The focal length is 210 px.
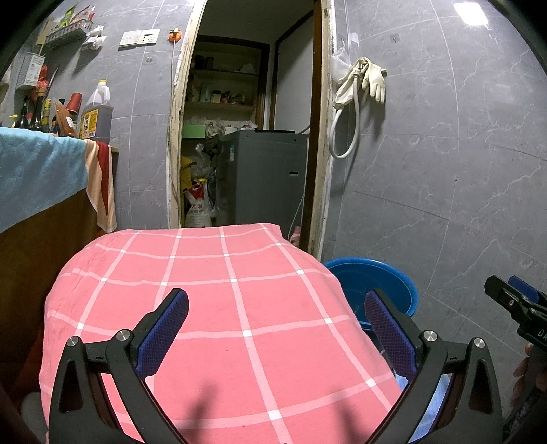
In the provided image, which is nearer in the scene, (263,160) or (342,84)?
(342,84)

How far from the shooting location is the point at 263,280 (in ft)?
1.017

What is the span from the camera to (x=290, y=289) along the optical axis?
0.965ft

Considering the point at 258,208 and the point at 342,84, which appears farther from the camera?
the point at 258,208

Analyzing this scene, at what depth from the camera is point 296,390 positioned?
149 millimetres

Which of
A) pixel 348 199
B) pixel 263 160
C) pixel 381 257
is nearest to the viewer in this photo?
pixel 381 257

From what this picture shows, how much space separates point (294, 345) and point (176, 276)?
0.675 ft

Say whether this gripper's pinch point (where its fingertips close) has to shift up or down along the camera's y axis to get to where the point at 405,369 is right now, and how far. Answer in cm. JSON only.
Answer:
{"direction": "down", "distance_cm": 2.0}

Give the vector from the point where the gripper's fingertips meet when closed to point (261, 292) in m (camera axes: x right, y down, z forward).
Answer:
(-0.019, 0.051, 0.152)

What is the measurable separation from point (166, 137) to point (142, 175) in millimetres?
173

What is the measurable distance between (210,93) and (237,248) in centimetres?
199.6

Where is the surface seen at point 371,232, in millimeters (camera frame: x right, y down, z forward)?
(458, 9, 919)

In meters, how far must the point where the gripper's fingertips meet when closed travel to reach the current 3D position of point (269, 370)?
0.108

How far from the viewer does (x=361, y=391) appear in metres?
0.148

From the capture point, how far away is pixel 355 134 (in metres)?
0.878

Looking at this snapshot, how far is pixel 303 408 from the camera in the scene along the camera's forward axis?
13.0cm

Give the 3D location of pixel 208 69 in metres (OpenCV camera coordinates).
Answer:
(-0.677, -1.626, 1.585)

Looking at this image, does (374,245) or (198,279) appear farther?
(374,245)

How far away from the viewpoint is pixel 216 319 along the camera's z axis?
0.226m

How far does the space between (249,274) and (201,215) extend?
1501 mm

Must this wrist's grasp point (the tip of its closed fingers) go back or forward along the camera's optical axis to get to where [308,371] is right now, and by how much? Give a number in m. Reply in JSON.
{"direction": "forward", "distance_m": 0.042}

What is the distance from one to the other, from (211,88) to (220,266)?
2092 millimetres

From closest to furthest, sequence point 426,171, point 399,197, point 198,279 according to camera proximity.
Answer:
point 198,279, point 426,171, point 399,197

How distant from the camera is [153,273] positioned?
29.4 centimetres

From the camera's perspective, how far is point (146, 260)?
0.331 metres

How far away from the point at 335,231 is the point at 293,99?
116.7 centimetres

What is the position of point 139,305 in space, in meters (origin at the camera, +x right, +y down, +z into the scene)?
(-0.172, 0.096, 0.214)
